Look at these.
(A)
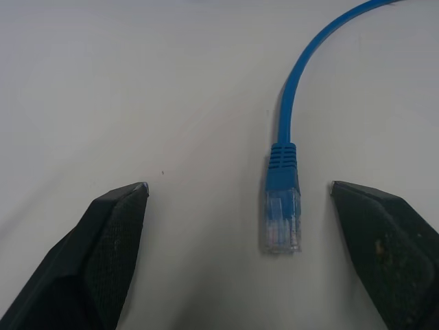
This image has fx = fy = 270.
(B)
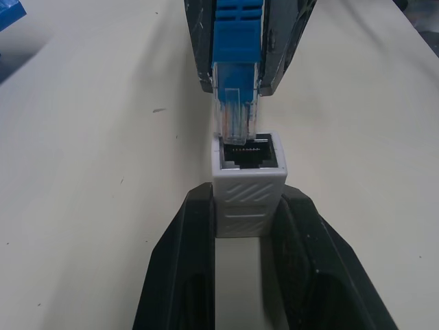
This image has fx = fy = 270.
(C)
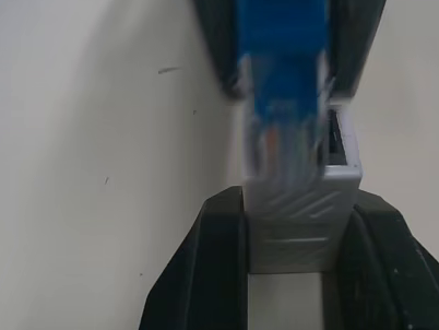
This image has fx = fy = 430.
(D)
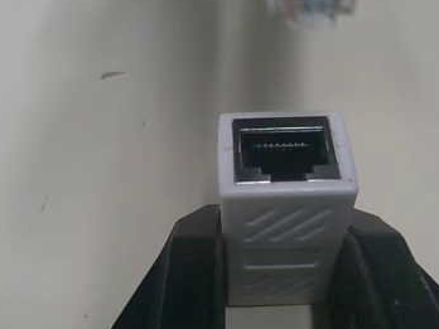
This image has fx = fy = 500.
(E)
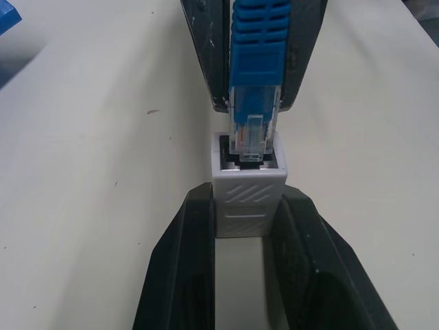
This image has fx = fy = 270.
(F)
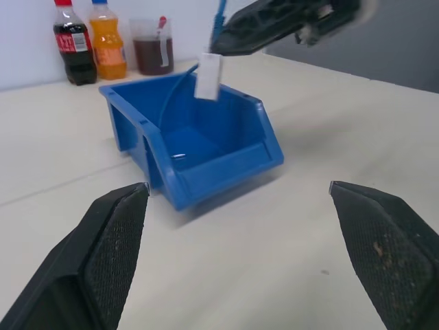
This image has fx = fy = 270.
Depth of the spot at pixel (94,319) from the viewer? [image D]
About 3.8 inches.
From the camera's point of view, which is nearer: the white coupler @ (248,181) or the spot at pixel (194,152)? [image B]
the white coupler @ (248,181)
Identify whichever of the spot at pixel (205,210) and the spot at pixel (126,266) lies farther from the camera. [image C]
The spot at pixel (126,266) is more distant.
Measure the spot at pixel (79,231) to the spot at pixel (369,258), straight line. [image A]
Estimated: 3.1 inches.
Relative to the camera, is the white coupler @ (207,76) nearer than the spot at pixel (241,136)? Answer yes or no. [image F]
yes
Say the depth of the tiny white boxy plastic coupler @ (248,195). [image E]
Its depth is about 3.1 inches.
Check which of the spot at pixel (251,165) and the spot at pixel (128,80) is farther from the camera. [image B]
The spot at pixel (128,80), it's more distant.
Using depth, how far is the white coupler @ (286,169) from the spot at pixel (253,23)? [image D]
I get 3.6 inches.
